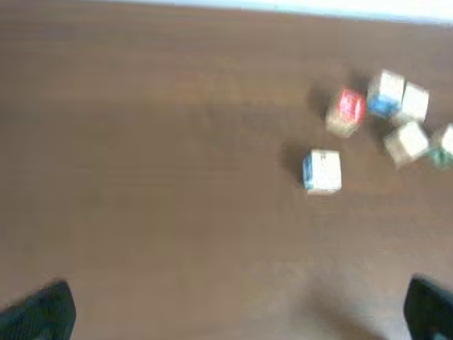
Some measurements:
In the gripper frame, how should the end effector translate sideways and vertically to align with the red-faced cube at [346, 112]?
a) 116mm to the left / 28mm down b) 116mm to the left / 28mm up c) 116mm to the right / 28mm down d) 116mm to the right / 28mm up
c
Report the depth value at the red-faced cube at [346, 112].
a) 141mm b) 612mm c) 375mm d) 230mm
c
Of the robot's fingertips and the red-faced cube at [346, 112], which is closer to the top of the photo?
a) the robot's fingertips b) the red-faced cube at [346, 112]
b
